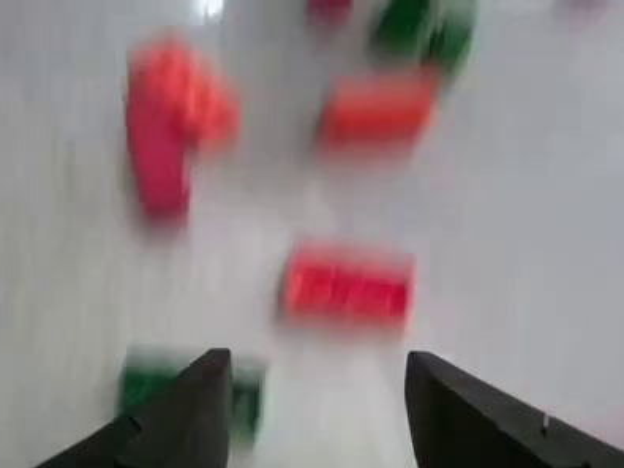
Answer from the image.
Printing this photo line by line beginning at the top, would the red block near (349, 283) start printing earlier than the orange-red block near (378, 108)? no
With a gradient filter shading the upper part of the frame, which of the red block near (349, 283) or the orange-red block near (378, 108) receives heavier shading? the orange-red block
